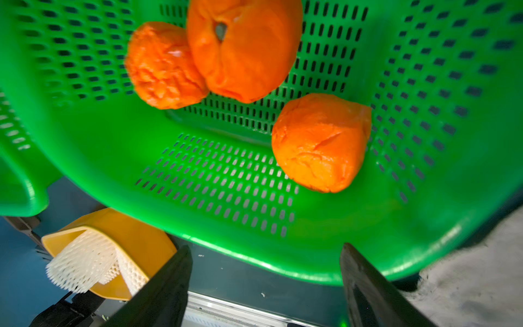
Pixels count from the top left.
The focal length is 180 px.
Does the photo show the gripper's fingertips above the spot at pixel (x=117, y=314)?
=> Yes.
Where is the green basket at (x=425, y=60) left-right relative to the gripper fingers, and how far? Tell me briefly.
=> Something like 8.5 cm to the right.
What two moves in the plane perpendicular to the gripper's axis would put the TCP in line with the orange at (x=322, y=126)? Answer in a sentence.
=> Move the gripper 3.6 cm to the right and 5.2 cm up.
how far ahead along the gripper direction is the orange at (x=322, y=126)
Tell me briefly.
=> About 4.4 cm along the axis.
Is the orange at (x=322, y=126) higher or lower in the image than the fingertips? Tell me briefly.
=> The orange at (x=322, y=126) is higher in the image.
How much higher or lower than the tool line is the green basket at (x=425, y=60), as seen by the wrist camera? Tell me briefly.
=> Looks like 8.6 cm up.
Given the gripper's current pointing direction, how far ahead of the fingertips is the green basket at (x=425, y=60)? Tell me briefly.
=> Around 4.4 cm to go.
